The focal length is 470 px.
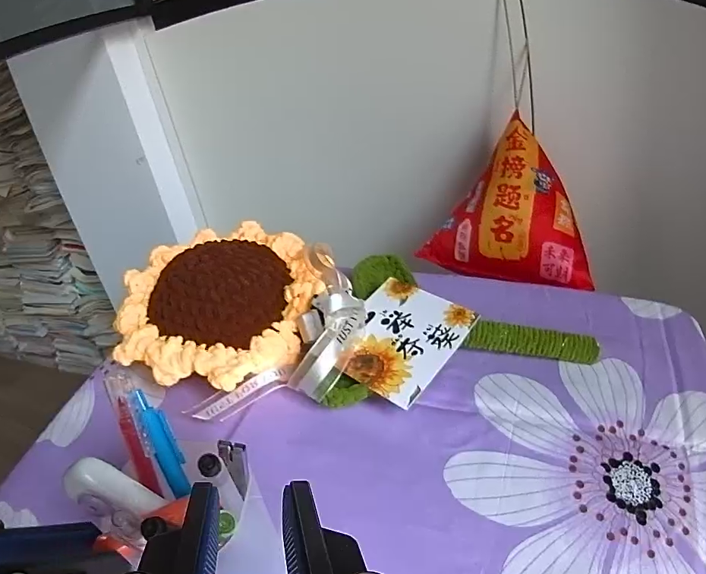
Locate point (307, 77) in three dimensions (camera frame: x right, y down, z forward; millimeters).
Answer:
(-49, -288, 594)

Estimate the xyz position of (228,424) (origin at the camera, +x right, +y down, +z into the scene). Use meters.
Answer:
(-0.095, 0.105, 0.340)

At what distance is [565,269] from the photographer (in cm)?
45.6

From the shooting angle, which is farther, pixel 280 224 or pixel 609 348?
pixel 280 224

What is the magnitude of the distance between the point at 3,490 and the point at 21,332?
1209 millimetres

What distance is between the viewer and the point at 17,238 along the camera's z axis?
97.9 centimetres

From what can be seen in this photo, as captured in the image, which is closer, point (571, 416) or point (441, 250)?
point (571, 416)

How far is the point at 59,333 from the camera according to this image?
1.160 meters

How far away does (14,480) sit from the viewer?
0.297 meters

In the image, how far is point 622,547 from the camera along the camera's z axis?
0.733ft

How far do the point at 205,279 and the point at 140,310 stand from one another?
0.257 ft

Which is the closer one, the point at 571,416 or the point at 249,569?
the point at 249,569

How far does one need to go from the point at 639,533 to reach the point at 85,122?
83.6 cm

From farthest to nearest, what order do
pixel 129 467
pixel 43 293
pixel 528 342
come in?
1. pixel 43 293
2. pixel 528 342
3. pixel 129 467

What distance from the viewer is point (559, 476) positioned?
0.274m

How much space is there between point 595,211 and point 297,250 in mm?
422

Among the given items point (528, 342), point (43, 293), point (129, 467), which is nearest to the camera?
point (129, 467)

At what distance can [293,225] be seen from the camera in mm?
738

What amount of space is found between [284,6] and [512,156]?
1.116 feet

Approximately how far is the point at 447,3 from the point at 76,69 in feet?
1.746

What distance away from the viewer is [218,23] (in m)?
0.568

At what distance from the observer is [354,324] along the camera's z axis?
34.7 cm

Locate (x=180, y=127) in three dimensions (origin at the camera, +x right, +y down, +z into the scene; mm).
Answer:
(-258, -264, 681)
